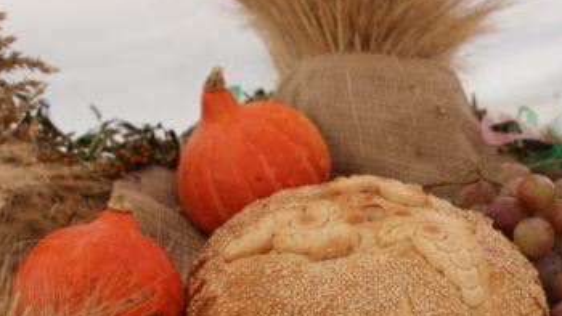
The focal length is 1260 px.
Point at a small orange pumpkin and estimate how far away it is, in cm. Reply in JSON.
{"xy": [105, 284], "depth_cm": 80.5}
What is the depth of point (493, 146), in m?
1.025
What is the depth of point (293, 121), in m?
0.951
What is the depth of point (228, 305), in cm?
80.1
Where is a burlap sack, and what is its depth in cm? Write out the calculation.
Pixel: (389, 116)
Edge pixels: (286, 76), (496, 159)
Size in the image = √((496 − 286)² + (159 − 76)²) = 226 px
Actual size ≈ 17.8 cm
Depth = focal length × actual size ÷ size in the image = 1260 × 17.8 ÷ 226 = 99.2 cm
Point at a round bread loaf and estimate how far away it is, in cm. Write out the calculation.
Pixel: (366, 297)
Edge pixels: (190, 281), (546, 313)
Size in the image = √((546 − 190)² + (313 − 281)²) = 357 px
Actual size ≈ 22.5 cm
Depth = focal length × actual size ÷ size in the image = 1260 × 22.5 ÷ 357 = 79.4 cm
